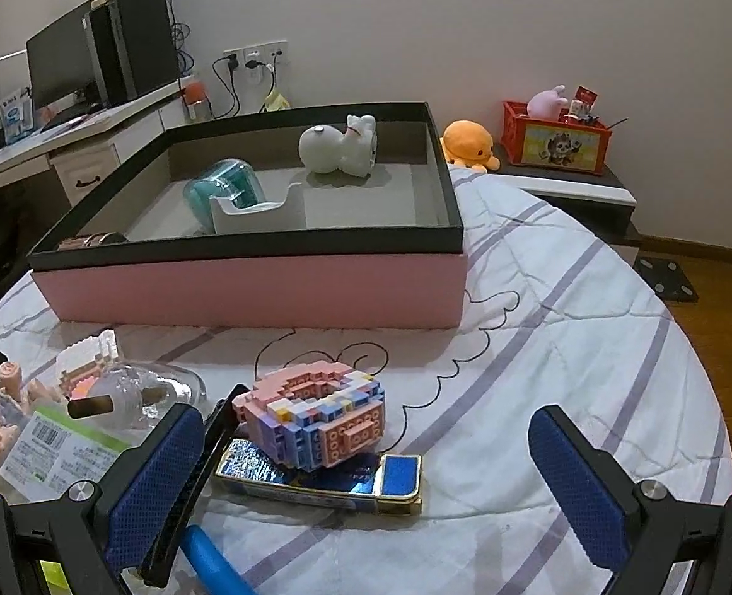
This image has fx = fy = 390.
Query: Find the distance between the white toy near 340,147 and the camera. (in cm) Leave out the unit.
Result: 30.9
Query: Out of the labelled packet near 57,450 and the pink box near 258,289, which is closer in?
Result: labelled packet
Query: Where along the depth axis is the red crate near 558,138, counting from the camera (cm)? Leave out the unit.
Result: 98.8
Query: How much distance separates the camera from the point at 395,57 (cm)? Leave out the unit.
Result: 109.3
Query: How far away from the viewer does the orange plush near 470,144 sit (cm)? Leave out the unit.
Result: 97.9
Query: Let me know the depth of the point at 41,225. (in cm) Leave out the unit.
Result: 181.6
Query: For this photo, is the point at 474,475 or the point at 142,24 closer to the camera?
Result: point at 474,475
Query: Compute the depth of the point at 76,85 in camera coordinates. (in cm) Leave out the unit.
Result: 104.4
